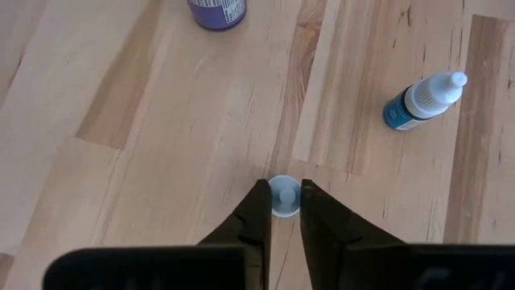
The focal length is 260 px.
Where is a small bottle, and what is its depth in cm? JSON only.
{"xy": [426, 99], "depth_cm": 11.4}
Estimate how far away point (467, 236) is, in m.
0.136
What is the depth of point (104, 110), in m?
0.154
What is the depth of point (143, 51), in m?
0.160
